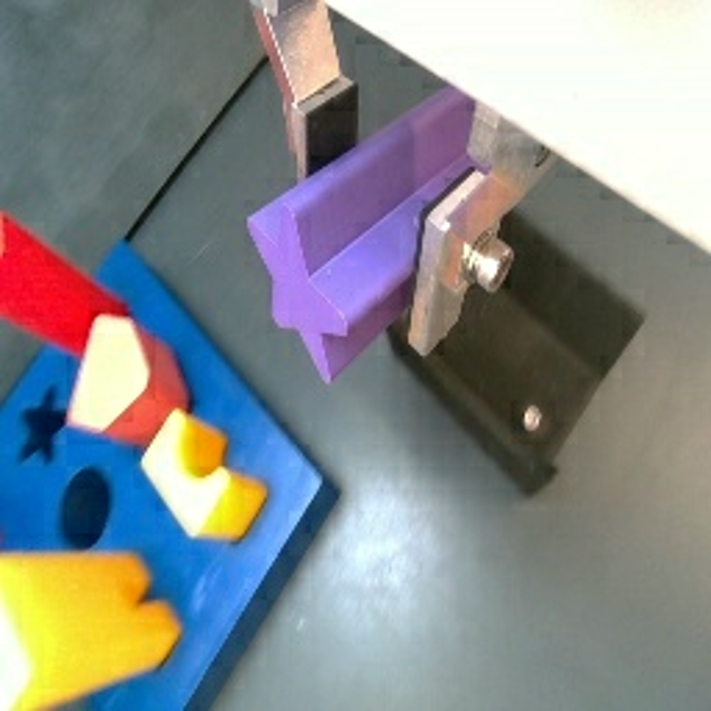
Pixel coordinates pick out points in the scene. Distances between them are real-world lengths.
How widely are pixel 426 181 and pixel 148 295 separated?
256 millimetres

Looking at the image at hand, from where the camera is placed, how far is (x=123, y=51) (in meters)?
0.376

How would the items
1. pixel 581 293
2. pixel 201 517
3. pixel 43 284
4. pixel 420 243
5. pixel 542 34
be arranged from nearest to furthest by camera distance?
pixel 542 34
pixel 420 243
pixel 201 517
pixel 43 284
pixel 581 293

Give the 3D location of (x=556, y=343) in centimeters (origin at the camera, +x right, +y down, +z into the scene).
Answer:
(14.3, -0.8, 29.6)

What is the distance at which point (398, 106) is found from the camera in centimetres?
38.0

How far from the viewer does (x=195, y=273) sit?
1.266ft

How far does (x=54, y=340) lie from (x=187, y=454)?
0.407 feet

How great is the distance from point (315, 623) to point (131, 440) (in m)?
0.151

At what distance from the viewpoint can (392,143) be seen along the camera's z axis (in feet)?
0.435

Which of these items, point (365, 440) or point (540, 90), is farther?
point (365, 440)

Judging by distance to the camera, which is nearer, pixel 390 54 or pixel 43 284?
pixel 43 284

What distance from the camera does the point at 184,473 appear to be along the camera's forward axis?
0.232 metres

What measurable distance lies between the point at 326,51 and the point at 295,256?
2.08 inches

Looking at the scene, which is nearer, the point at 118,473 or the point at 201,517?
the point at 201,517

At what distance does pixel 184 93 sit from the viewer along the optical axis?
0.401 metres

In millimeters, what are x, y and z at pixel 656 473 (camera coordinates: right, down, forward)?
(195, 54, 270)

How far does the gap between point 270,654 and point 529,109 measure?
30.3 cm

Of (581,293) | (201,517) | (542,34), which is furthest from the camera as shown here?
(581,293)

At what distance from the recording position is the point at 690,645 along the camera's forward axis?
0.809ft

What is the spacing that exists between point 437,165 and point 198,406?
214 mm

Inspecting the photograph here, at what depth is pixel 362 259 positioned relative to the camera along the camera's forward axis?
0.129 meters

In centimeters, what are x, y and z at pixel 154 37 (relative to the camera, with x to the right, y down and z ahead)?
(-17.1, -21.4, 38.2)

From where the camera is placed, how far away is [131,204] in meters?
0.402
